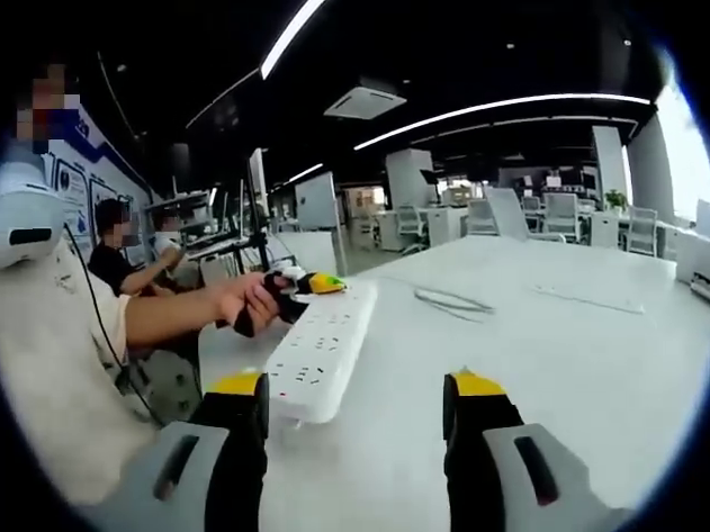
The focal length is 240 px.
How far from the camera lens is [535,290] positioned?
0.39 metres

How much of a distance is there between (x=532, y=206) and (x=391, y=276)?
507.9 centimetres

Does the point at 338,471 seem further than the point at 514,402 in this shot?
No

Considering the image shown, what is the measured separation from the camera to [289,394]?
0.16 metres

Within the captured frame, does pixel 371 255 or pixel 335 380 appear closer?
pixel 335 380

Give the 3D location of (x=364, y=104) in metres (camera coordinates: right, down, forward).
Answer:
(0.127, -2.326, 2.833)

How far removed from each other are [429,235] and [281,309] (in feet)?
12.08

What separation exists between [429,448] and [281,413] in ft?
0.42

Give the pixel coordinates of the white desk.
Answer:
[559, 367]

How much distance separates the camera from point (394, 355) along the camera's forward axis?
297mm

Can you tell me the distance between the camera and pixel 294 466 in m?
0.14

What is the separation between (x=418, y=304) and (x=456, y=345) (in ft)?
0.52

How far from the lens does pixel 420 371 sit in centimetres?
25.8

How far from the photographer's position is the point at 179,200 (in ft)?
12.40

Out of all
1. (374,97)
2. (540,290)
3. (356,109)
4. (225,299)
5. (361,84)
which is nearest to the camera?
(225,299)

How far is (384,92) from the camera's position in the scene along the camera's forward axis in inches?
99.59

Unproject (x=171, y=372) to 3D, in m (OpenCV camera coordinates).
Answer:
(-1.456, 0.841, 1.319)

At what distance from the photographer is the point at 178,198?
12.225 feet
